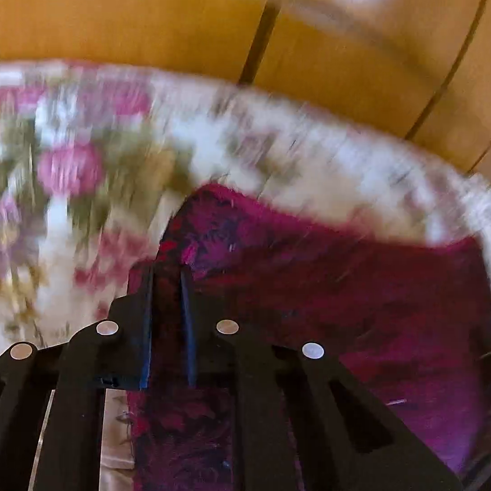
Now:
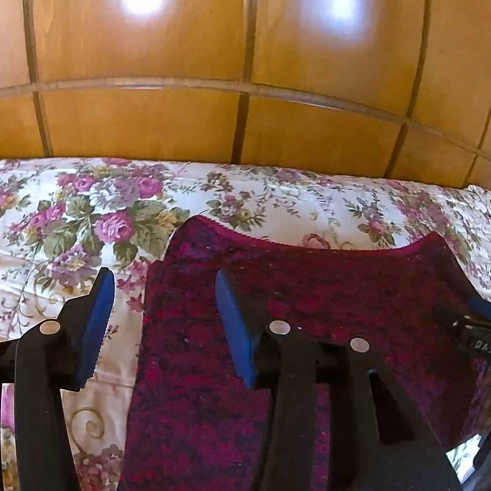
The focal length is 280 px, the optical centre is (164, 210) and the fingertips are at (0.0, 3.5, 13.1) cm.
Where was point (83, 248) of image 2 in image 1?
[18, 205]
